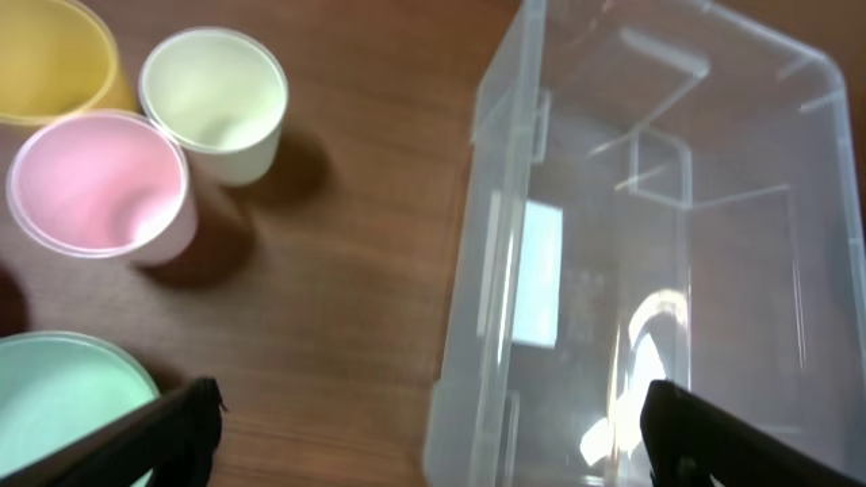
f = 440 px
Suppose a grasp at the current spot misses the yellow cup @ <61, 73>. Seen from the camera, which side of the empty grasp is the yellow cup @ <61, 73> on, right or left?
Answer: left
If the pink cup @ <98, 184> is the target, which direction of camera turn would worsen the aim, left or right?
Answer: right
